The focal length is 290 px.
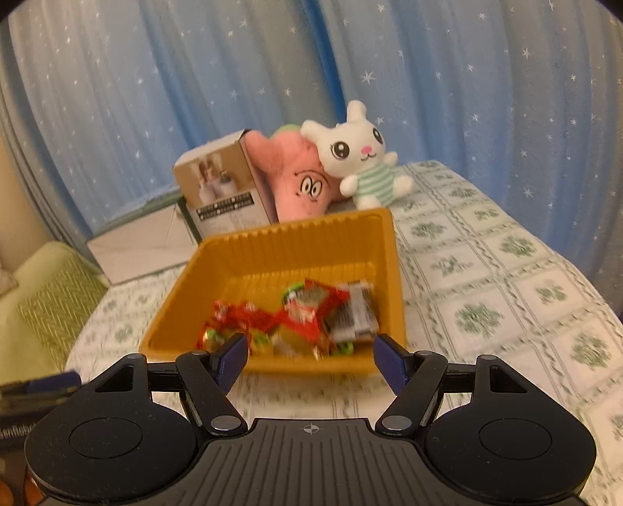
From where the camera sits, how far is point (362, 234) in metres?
0.349

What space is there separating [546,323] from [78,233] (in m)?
1.597

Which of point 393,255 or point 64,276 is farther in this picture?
point 64,276

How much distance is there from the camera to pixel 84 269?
994mm

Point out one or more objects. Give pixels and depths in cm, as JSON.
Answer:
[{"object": "pink plush", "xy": [297, 182], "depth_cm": 46.5}, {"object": "orange plastic tray", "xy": [272, 249], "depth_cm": 38.7}, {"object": "white rabbit plush", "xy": [359, 159], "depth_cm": 41.6}, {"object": "small product box", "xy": [219, 187], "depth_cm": 46.0}]

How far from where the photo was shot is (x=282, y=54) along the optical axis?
48.2 centimetres

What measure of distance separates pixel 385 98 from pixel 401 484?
0.644 m

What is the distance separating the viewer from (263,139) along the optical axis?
0.445 m

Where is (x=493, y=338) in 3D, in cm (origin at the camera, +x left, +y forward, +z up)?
(-17.5, 23.5, -6.6)

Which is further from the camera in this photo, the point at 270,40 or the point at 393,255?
the point at 270,40

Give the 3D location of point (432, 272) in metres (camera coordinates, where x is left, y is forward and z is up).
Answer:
(-0.144, 0.326, -0.004)

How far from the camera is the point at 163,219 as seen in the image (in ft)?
1.534

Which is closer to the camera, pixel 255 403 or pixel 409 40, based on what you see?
pixel 255 403

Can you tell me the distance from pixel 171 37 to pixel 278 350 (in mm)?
825

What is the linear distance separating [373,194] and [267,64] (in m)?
0.406

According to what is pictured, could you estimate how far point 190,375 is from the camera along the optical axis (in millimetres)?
76

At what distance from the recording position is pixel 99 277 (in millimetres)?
1064

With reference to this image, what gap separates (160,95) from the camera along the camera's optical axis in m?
0.637
